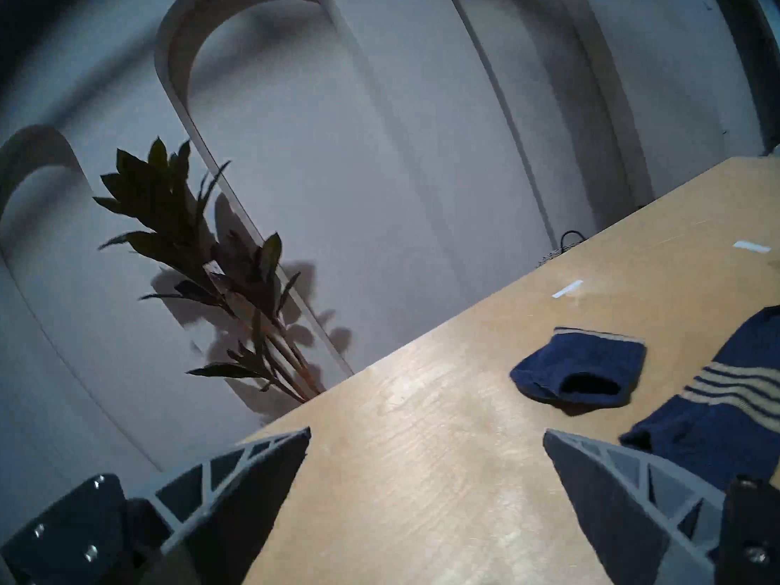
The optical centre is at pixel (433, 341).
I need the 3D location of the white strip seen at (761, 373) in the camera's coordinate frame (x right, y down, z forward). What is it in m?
[0.228, 0.023, 0.198]
